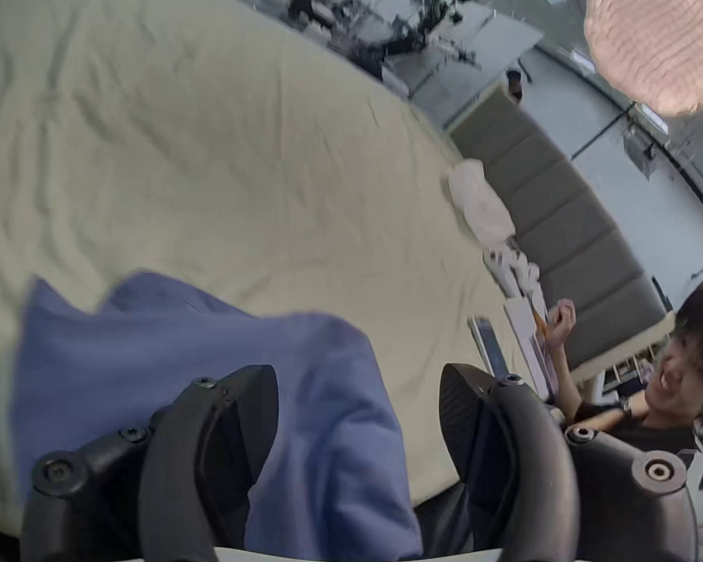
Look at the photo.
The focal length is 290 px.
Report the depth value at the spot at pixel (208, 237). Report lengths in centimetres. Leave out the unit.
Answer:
21.4
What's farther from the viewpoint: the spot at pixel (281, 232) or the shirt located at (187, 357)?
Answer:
spot at pixel (281, 232)
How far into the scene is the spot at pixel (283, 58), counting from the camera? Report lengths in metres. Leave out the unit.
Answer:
0.486
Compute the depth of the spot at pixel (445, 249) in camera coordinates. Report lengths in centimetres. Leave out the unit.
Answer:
51.0
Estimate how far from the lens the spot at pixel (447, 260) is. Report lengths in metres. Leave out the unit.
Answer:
0.488
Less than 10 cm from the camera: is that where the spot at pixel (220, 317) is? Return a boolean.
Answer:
false
